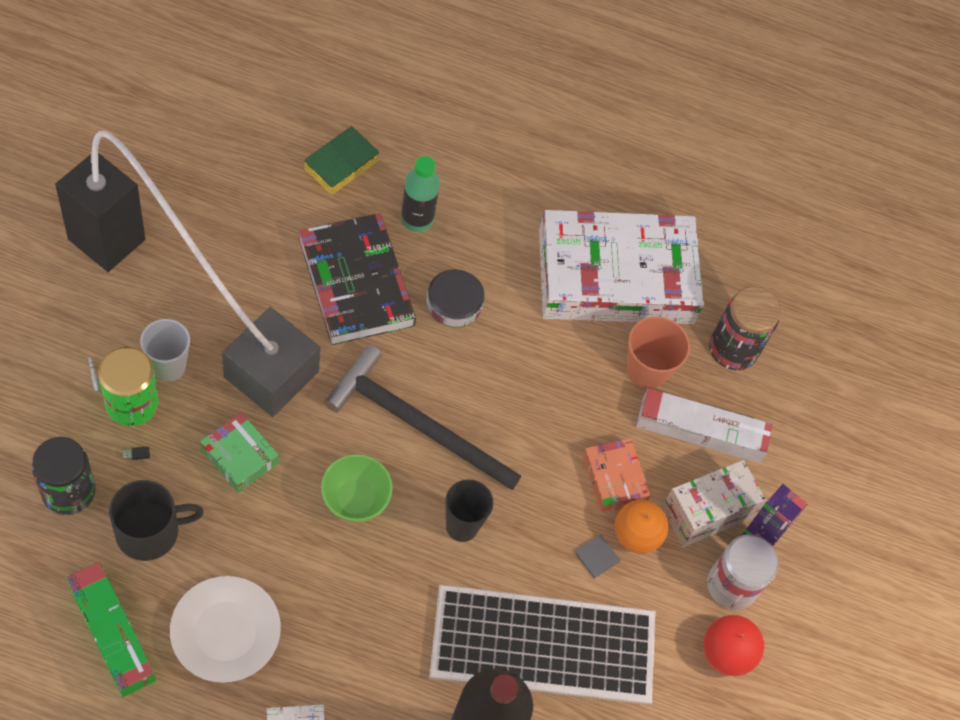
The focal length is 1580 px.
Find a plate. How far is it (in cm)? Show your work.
Pixel: (225, 629)
Edges: (186, 668), (263, 591)
Apparent size = √((263 - 186)² + (668 - 591)²) = 109 px
True size ≈ 14.3 cm
Depth = focal length × true size / apparent size = 1580 × 14.3 / 109 = 207.3 cm
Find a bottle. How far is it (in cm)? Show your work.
Pixel: (494, 697)
Edges: (461, 694), (530, 694)
Apparent size = 530 - 461 = 69 px
True size ≈ 8.1 cm
Depth = focal length × true size / apparent size = 1580 × 8.1 / 69 = 185.5 cm
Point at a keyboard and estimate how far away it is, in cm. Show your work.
Pixel: (545, 643)
Edges: (434, 631), (653, 657)
Apparent size = √((653 - 434)² + (657 - 631)²) = 221 px
True size ≈ 30.0 cm
Depth = focal length × true size / apparent size = 1580 × 30.0 / 221 = 214.5 cm
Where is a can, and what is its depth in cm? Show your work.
Pixel: (742, 572)
Edges: (722, 554), (763, 590)
Apparent size = √((763 - 722)² + (590 - 554)²) = 55 px
True size ≈ 7.2 cm
Depth = focal length × true size / apparent size = 1580 × 7.2 / 55 = 206.8 cm
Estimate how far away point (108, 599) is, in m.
2.075
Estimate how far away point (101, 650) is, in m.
2.044
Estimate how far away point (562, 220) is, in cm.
239.5
